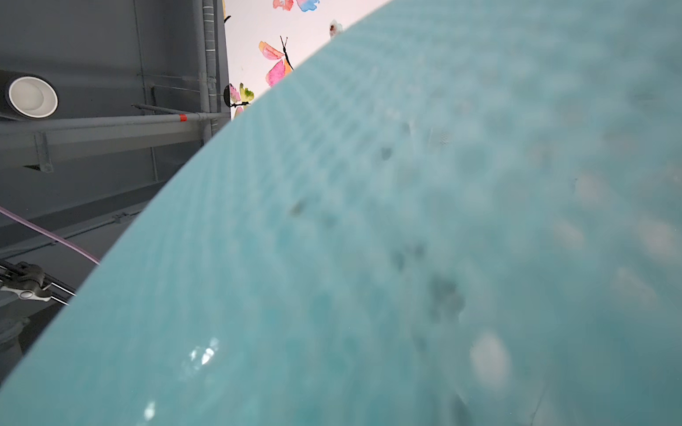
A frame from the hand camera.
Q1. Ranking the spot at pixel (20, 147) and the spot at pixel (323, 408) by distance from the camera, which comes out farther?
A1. The spot at pixel (20, 147).

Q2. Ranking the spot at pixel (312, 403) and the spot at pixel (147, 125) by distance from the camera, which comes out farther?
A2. The spot at pixel (147, 125).

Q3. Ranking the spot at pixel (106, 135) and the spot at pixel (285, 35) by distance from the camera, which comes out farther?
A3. The spot at pixel (106, 135).

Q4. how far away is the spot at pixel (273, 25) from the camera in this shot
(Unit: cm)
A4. Approximately 69 centimetres.

